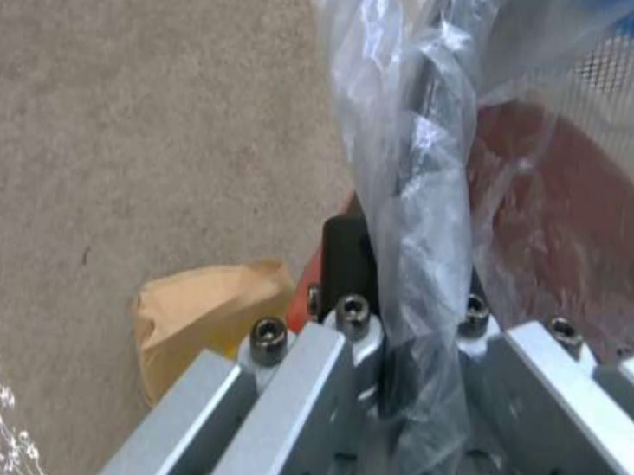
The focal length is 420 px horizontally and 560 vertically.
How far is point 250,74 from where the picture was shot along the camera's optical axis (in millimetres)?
542

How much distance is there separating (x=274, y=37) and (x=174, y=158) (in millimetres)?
185

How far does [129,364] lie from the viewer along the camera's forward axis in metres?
0.428

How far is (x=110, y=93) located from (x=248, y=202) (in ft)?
0.597

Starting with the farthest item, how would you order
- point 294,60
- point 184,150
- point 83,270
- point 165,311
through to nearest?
point 294,60, point 184,150, point 83,270, point 165,311

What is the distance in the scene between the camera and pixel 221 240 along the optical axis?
482 millimetres

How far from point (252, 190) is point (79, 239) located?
18.1 centimetres

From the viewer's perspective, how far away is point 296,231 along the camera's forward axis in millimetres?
504

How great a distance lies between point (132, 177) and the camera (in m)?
0.476

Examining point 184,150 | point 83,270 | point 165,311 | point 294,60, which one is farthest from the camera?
point 294,60

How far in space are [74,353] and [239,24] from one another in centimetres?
34.7

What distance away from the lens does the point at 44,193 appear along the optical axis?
0.450m

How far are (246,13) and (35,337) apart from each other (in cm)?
37.1

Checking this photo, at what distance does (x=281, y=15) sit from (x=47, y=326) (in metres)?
0.390

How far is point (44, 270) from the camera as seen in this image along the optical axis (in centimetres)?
43.2

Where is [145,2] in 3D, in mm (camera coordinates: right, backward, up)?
(-212, -530, 221)

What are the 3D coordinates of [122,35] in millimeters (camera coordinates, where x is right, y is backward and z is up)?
(-232, -513, 183)

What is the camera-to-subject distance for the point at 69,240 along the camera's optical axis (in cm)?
44.5

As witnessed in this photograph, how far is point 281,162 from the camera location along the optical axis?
1.711 feet

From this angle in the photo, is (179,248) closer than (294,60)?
Yes

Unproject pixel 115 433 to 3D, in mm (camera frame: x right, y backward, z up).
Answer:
(-185, -410, -135)

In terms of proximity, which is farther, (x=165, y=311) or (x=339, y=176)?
(x=339, y=176)

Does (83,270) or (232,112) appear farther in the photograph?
(232,112)
